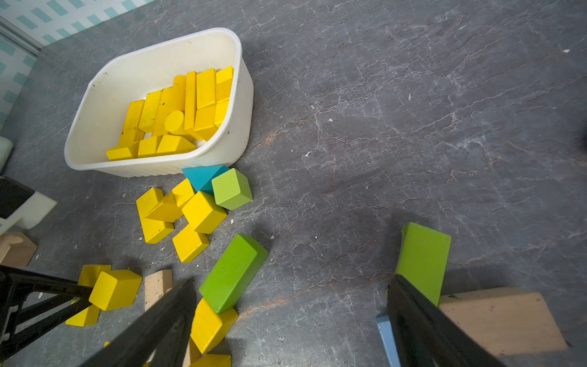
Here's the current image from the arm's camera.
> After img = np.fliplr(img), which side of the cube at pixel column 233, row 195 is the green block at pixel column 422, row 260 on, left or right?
left
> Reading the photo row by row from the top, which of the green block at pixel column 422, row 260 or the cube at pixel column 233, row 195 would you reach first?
the cube
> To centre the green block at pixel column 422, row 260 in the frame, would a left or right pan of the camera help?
right
